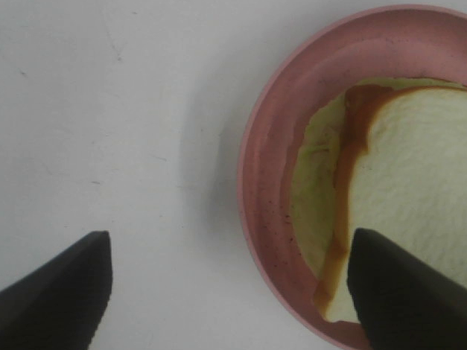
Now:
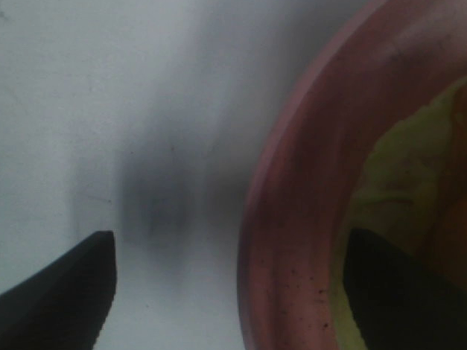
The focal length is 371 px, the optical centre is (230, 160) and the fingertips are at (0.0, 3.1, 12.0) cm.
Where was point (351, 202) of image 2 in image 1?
[298, 154]
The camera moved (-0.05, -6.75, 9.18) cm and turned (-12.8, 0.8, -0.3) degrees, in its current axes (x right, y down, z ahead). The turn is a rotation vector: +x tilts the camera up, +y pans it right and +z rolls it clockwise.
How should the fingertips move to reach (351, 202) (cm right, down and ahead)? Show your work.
Same point in image 1: (298, 154)
Lens distortion: small
Corrected for the turn = (298, 154) rotated by (12.8, -0.8, 0.3) degrees = (295, 70)
Shift in y = 70 - 202 = -132 px
Pixels from centre = 70 - 160 = -90 px
Depth = (focal length * move down - pixels from centre * move ahead) / shift = (371 * (-6.75) - (-90) * 9.18) / (-132) = (-2504.25 - (-826.2)) / (-132) = -1678.05 / (-132) = 12.7 cm
Right of the camera = (x - centre x) * depth / focal length = (351 - 230) * 12.7 / 371 = 4.1 cm
Down from the camera = (y - centre y) * depth / focal length = (202 - 160) * 12.7 / 371 = 1.4 cm
From the fingertips = (right, down, depth) - fingertips = (4.1, 1.4, 12.7) - (0.0, 3.1, 12.0) = (4.1, -1.7, 0.7) cm
Between the fingers? maybe
